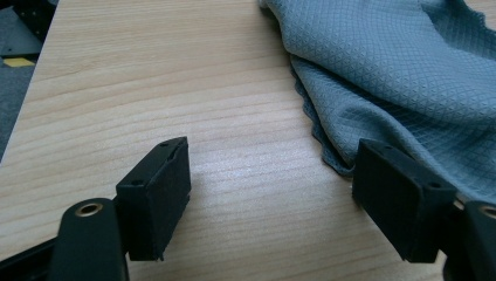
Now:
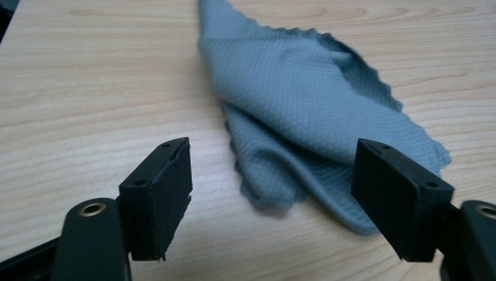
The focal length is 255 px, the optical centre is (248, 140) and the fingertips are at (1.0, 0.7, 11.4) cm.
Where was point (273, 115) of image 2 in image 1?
[363, 67]
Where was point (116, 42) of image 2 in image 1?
[167, 4]
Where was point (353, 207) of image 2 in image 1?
[469, 180]
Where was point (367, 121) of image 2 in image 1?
[475, 75]
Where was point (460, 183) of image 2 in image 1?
out of view
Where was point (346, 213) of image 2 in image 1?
[463, 186]
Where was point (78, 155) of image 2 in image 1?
[138, 121]
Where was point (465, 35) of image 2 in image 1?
out of view
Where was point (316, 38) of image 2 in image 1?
out of view
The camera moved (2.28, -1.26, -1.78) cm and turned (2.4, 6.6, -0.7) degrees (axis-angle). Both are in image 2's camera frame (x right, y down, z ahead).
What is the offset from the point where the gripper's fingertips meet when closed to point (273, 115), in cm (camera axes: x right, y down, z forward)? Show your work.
Same point in image 1: (363, 67)
Lens distortion: small
Without the rotation = (363, 67) rotated by (-2.4, -6.6, 0.7) degrees = (329, 82)
Shift in x = 329 - 273 = 56 px
Pixels from centre = 329 - 248 = 81 px
Depth = (focal length * move right - pixels from centre * move ahead) / shift = (255 * 2.28 - 81 * (-1.78)) / 56 = (581.4 - (-144.18)) / 56 = 725.58 / 56 = 13.0 cm
Right of the camera = (x - centre x) * depth / focal length = (273 - 248) * 13.0 / 255 = 1.3 cm
Down from the camera = (y - centre y) * depth / focal length = (115 - 140) * 13.0 / 255 = -1.3 cm
Offset = (right, down, depth) - fingertips = (1.3, -1.3, 13.0) - (1.0, 0.7, 11.4) = (0.3, -2.0, 1.6) cm
Would the fingertips close on that exact spot? no
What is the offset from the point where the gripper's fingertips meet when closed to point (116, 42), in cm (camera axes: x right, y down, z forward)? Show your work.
Same point in image 1: (167, 4)
Lens distortion: small
Without the rotation = (167, 4) rotated by (-2.4, -6.6, 0.7) degrees = (137, 11)
Shift in y = 11 - 42 = -31 px
Pixels from centre = 11 - 140 = -129 px
Depth = (focal length * move down - pixels from centre * move ahead) / shift = (255 * (-1.26) - (-129) * (-1.78)) / (-31) = (-321.3 - 229.62) / (-31) = -550.92 / (-31) = 17.8 cm
Right of the camera = (x - centre x) * depth / focal length = (116 - 248) * 17.8 / 255 = -9.2 cm
Down from the camera = (y - centre y) * depth / focal length = (42 - 140) * 17.8 / 255 = -6.8 cm
Offset = (right, down, depth) - fingertips = (-9.2, -6.8, 17.8) - (1.0, 0.7, 11.4) = (-10.2, -7.5, 6.4) cm
Would the fingertips close on that exact spot? no
